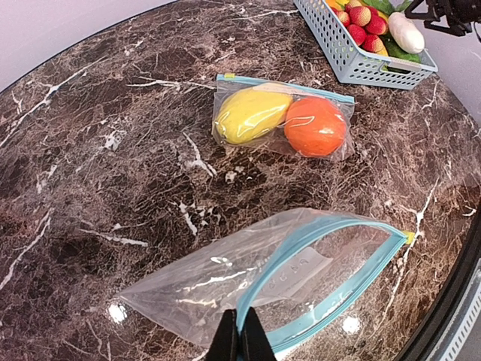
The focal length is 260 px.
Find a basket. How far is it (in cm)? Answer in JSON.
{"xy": [356, 65], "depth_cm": 34.1}
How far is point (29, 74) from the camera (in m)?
0.329
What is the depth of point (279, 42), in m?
0.410
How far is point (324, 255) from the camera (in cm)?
24.2
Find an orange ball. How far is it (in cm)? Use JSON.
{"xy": [314, 131], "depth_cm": 26.7}
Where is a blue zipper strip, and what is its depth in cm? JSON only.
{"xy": [349, 98], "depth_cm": 33.4}
